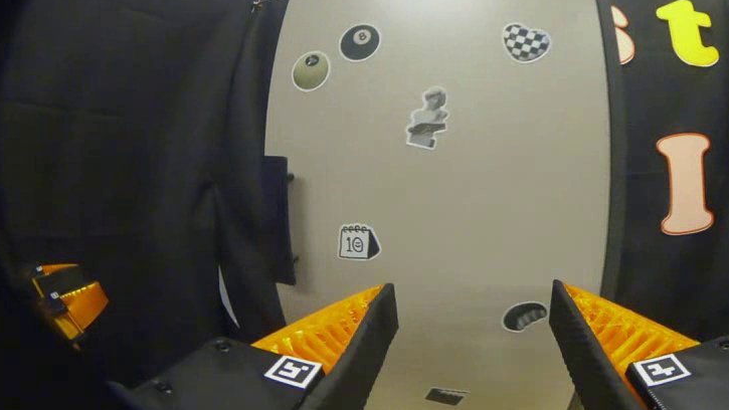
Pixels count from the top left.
Give me the depth of the cabinet door at 440,178. (Unit: inches) Return JSON.
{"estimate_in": 13.0}
I'd like the distance from the camera to point 233,160. (Unit: inches) Return JSON.
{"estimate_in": 44.1}
Not the pixel distance, the real one: how far is the cabinet door at 440,178 from point 573,251 in inches? Return JSON.
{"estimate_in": 6.7}
Need the farther of point 256,134 and point 632,190 from the camera. Return JSON.
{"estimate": "point 256,134"}
Looking at this photo, what's the depth of point 514,259 in inches? Return JSON.
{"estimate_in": 12.3}
Which is further into the scene, point 235,63 or point 554,70? Return JSON.
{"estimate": "point 235,63"}
Report the point-to-point distance between point 233,160 and point 256,134. (Unit: inches) Return JSON.
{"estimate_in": 5.7}
